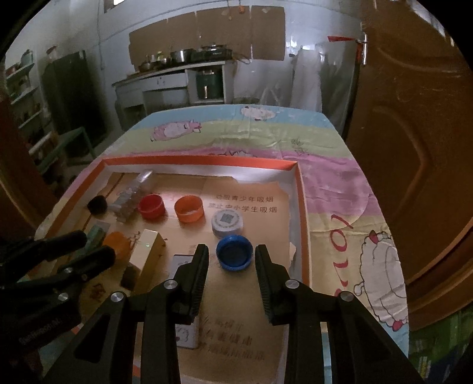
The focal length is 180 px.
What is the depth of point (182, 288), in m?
0.076
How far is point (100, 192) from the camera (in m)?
0.232
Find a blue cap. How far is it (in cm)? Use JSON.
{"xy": [233, 248], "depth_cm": 14.8}
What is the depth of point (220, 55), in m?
1.079
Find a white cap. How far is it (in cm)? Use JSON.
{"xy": [227, 221], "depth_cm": 16.3}
